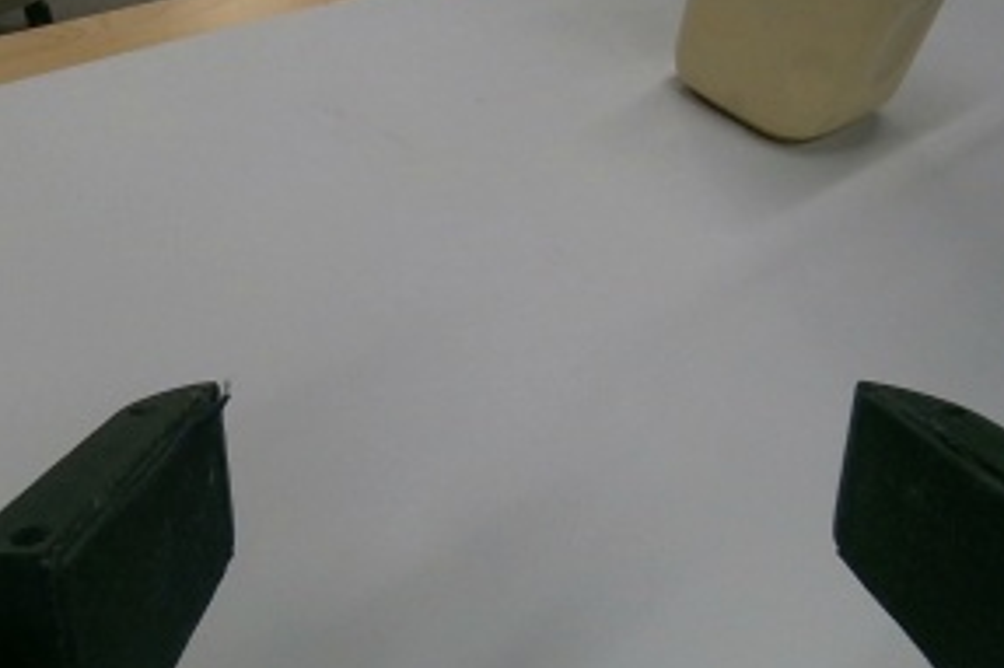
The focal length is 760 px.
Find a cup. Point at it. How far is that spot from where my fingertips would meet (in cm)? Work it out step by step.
Where the fingertips would meet: pixel (520, 428), depth ≈ 11.4 cm
Cup: pixel (809, 40), depth ≈ 28.9 cm
Ahead = object depth - fingertip depth = 28.9 - 11.4 = 17.5 cm
Right of the fingertips ≈ 12.6 cm
Down from the fingertips ≈ -13.7 cm
Straight-line distance = √(ahead² + right² + down²) = √(17.5² + 12.6² + (-13.7)²) = 25.5 cm
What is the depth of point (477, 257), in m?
0.266
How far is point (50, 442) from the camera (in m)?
0.207
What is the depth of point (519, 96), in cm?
34.1
